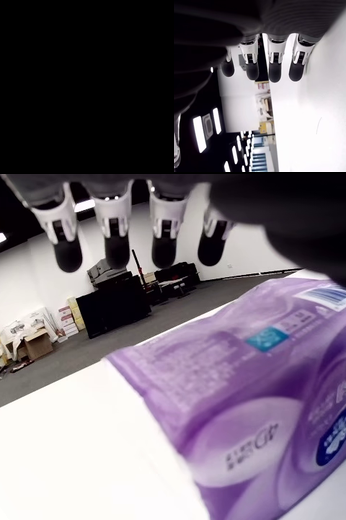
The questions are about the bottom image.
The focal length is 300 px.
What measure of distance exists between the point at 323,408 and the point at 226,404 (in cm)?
3.2

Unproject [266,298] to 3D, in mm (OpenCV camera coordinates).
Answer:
(36, -19, 111)

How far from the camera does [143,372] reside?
0.299 feet

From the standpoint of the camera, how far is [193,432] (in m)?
0.062

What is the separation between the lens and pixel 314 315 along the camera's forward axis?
83mm

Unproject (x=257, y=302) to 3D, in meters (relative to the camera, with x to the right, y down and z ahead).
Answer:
(0.032, -0.017, 0.111)

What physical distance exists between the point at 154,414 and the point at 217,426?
0.016m

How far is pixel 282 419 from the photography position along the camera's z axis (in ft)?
0.222

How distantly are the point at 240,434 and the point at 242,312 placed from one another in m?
0.055

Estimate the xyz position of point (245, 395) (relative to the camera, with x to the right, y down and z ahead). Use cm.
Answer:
(1.7, 1.1, 6.6)

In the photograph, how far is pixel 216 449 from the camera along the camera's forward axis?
62 millimetres

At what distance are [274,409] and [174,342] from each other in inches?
1.78

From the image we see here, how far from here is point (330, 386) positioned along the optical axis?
73 mm

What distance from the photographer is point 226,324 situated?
101 mm

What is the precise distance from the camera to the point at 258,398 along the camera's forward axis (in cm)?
6.6

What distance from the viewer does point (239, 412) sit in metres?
0.065

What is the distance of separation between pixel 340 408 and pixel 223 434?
4.3 cm

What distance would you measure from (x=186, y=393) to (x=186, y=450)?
1.5 cm
